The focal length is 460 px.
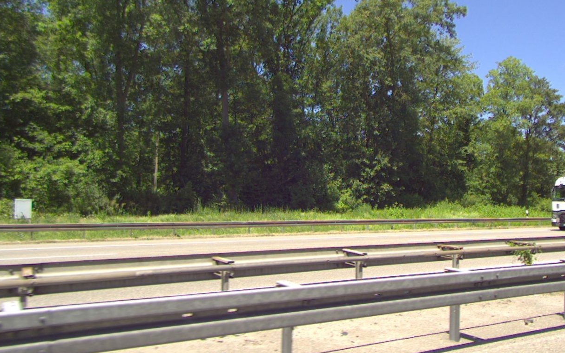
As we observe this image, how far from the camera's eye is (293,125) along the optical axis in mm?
44893

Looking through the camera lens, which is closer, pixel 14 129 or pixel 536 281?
pixel 536 281

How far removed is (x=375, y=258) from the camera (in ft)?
22.6

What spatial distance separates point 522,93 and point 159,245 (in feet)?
164

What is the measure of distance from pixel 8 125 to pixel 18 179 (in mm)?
10401

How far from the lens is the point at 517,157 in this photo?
5695 centimetres

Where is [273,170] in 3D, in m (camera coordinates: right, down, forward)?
(-0.78, -0.51, 42.78)

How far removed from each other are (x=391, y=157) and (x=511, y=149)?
2100 centimetres

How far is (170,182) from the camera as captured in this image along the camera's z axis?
45159 millimetres

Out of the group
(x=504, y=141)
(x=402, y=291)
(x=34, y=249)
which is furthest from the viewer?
(x=504, y=141)

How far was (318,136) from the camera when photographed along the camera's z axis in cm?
5056

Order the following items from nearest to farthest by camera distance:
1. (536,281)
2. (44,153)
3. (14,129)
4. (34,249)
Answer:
1. (536,281)
2. (34,249)
3. (44,153)
4. (14,129)

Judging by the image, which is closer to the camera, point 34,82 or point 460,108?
point 34,82

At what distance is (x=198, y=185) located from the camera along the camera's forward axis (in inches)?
1616

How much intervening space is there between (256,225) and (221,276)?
22404mm

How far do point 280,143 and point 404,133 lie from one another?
49.8 feet

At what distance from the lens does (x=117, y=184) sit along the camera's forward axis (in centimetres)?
3636

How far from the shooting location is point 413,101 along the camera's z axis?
180ft

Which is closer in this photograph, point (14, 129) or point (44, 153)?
point (44, 153)

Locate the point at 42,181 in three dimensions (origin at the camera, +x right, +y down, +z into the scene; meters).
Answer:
(-17.47, 0.39, 34.07)

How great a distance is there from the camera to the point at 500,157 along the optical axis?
190 feet

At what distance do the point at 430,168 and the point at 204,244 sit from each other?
46984 millimetres

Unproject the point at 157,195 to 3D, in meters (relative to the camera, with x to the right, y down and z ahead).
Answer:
(-10.29, 1.50, 38.06)
